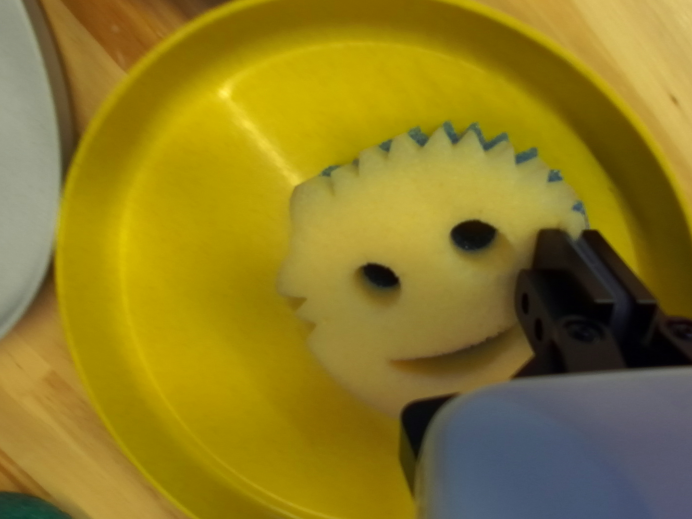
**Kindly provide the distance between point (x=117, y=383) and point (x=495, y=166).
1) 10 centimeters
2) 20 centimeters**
2)

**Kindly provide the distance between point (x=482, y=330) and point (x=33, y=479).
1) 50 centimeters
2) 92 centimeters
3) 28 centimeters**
3)

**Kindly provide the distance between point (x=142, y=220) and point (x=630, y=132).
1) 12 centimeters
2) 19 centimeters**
2)

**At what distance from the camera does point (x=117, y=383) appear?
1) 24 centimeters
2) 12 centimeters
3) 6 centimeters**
1)

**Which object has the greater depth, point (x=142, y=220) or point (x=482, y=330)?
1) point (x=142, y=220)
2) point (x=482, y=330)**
1)

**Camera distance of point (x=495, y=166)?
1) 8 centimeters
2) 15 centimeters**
2)

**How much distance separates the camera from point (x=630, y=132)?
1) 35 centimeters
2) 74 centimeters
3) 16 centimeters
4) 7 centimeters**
3)

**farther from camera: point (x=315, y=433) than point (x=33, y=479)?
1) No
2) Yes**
1)

